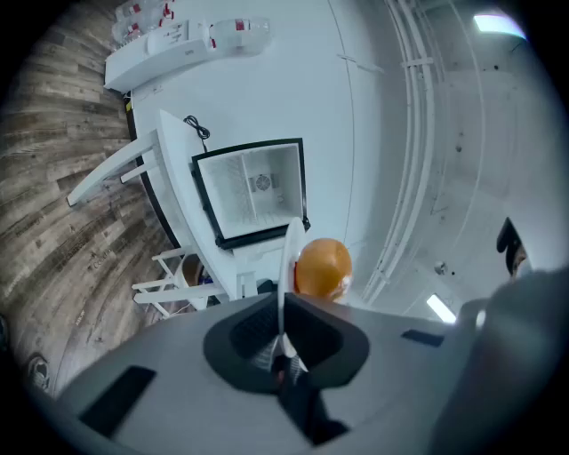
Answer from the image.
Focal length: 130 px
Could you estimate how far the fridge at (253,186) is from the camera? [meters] 0.749
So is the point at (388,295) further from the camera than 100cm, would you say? yes
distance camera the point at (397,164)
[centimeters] 144.8
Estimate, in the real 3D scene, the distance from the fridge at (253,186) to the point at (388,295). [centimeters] 327.7
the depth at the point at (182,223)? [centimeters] 42.6
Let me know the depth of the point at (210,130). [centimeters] 64.1
